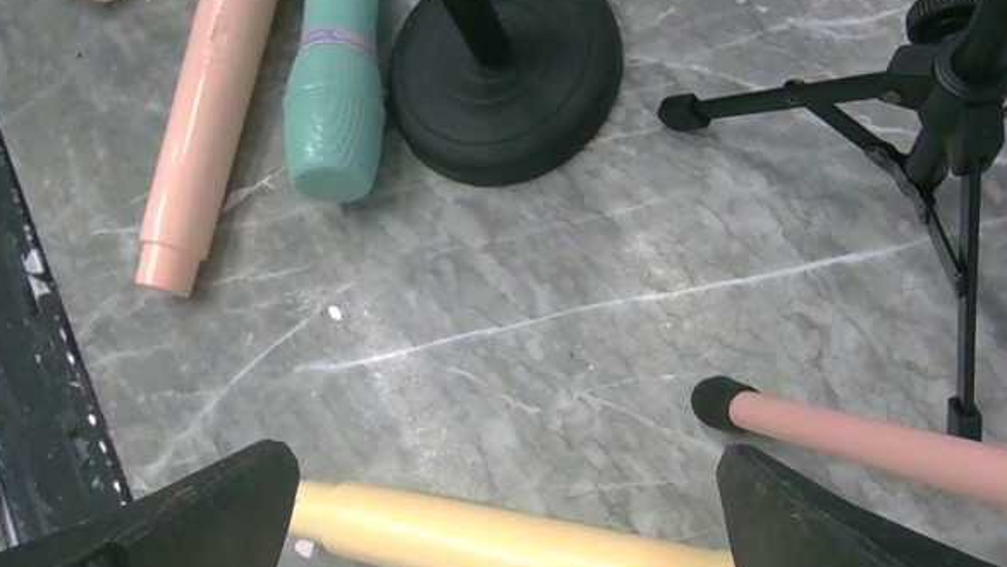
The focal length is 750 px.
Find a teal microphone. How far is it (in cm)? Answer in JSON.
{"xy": [335, 90], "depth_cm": 32.0}
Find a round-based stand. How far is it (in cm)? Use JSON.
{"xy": [497, 119], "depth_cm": 32.5}
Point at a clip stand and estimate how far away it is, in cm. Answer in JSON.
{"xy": [978, 50], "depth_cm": 19.3}
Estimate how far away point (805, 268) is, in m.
0.29
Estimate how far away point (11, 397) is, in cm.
38.8
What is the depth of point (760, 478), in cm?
12.5
